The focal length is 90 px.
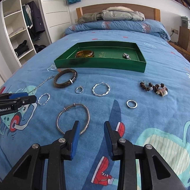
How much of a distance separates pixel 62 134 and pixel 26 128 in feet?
0.368

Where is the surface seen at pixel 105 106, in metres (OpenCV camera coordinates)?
(0.020, 0.021, 0.171)

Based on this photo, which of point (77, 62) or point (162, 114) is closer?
point (162, 114)

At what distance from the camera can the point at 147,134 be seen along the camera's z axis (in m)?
0.123

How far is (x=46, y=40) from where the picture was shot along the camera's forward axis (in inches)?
47.97

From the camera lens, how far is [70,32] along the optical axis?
3.679 ft

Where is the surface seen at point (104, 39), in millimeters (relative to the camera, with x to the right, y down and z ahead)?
(71, -378, 530)

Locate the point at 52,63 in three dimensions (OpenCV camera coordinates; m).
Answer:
(-0.189, -0.144, 0.355)

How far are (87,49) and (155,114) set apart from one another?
40.0cm

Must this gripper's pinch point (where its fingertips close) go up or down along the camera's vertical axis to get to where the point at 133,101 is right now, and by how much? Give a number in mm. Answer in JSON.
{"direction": "up", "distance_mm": 32}

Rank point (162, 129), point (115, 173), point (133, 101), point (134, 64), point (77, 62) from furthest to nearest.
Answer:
point (77, 62) > point (134, 64) > point (133, 101) > point (162, 129) > point (115, 173)

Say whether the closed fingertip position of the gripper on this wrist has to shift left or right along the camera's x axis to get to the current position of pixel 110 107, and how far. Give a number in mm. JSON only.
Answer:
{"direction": "right", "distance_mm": 32}

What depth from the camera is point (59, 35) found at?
1.332 m

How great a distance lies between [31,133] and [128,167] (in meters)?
0.204

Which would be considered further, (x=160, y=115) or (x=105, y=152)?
(x=160, y=115)

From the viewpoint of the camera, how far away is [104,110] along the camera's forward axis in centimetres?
16.5

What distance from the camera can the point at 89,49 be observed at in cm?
40.3

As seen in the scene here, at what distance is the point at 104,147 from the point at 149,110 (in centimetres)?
10.9

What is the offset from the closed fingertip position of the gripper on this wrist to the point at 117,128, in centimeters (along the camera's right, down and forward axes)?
(4.0, 1.2, 1.2)

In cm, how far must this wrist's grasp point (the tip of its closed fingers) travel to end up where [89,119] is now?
2.9

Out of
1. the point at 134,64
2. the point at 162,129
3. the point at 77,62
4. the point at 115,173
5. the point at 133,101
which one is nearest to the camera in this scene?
the point at 115,173

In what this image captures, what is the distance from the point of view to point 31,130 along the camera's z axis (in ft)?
0.522

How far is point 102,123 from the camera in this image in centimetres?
14.9

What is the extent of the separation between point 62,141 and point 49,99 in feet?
0.556

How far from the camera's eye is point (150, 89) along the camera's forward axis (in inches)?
6.98

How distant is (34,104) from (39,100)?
1.8cm

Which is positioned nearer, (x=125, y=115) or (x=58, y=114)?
(x=125, y=115)
